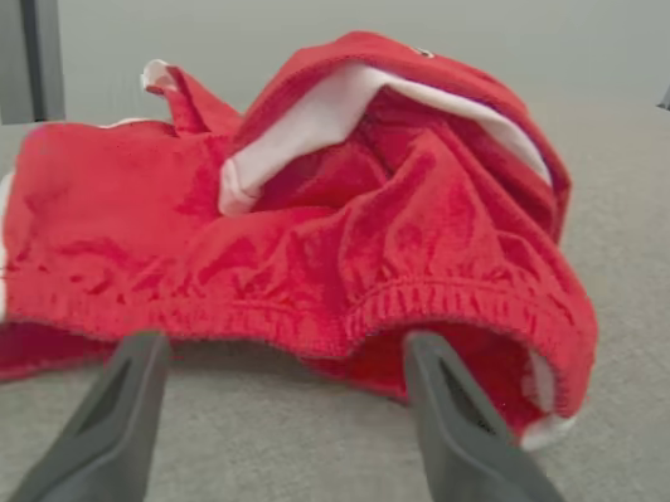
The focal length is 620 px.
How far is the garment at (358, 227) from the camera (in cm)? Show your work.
Actual size ≈ 17.9 cm
Edges: (0, 183), (559, 253)
Apparent size = √((559 − 0)² + (253 − 183)²) = 563 px
Distance from the camera = focal length × actual size ÷ apparent size = 620 × 17.9 ÷ 563 = 19.7 cm
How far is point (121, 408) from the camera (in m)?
0.086
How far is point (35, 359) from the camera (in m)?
0.185
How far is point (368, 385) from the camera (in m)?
0.200
